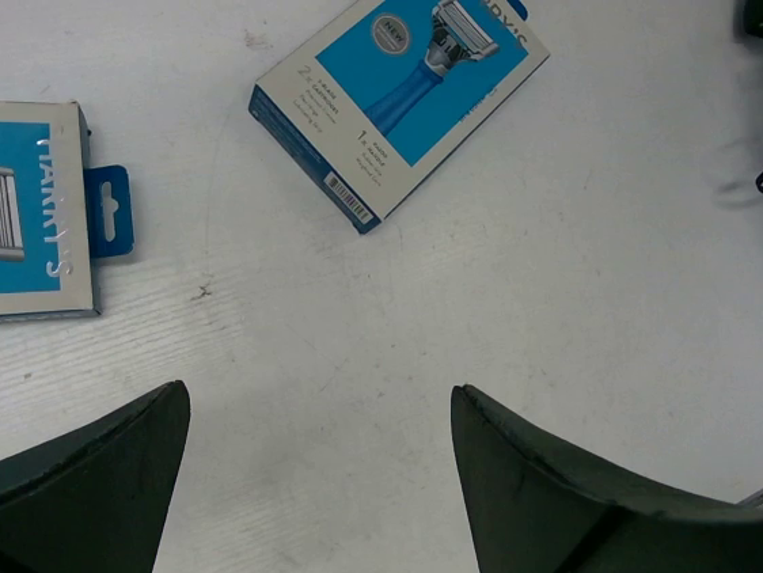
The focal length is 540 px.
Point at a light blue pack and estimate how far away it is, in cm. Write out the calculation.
Position in the image: (6, 200)
Endpoints: (20, 103), (20, 317)
Span in the image = 317 − 103 = 214 px
Actual span ≈ 11.1 cm
Distance from the camera = focal length × actual span ÷ span in the image = 540 × 11.1 ÷ 214 = 28.0 cm
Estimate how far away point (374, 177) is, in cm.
32.9
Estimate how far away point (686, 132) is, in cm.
45.9
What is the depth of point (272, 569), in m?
0.325
